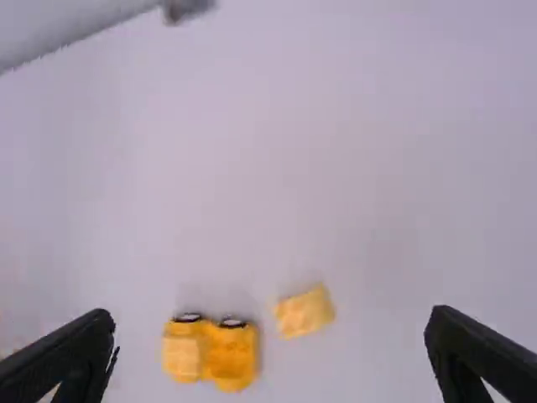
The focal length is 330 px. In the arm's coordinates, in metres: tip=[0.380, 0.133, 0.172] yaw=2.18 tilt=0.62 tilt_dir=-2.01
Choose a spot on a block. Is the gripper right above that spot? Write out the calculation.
Block: at (304, 311)
Spot straight below the gripper: (351, 260)
Offset right in the image ≈ -0.039 m
Offset up in the image ≈ -0.044 m
Image right, in the arm's axes = (cos(yaw), sin(yaw)) = (cos(2.18), sin(2.18)) = (-0.572, 0.820)
Image up, in the arm's axes = (-sin(yaw), cos(yaw)) = (-0.820, -0.572)
Move = offset right · image right + offset up · image up = -0.039 · (-0.572, 0.820) + (-0.044) · (-0.820, -0.572) = (0.058, -0.007) m
Goal = tip + move = (0.380, 0.133) + (0.058, -0.007) = (0.438, 0.126) m
Distance to move = √(0.058² + (-0.007)²) = 0.058 m
Lined up (within 0.02 m)? 0.058 ≥ 0.02, so no
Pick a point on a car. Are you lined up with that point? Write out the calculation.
Car: at (209, 348)
Spot straight below the gripper: (351, 260)
Offset right in the image ≈ -0.127 m
Offset up in the image ≈ -0.082 m
Image right, in the arm's axes = (cos(yaw), sin(yaw)) = (cos(2.18), sin(2.18)) = (-0.572, 0.820)
Image up, in the arm's axes = (-sin(yaw), cos(yaw)) = (-0.820, -0.572)
Move = offset right · image right + offset up · image up = -0.127 · (-0.572, 0.820) + (-0.082) · (-0.820, -0.572) = (0.140, -0.057) m
Goal = tip + move = (0.380, 0.133) + (0.140, -0.057) = (0.520, 0.076) m
Distance to move = √(0.140² + (-0.057)²) = 0.151 m
Lined up (within 0.02 m)? 0.151 ≥ 0.02, so no
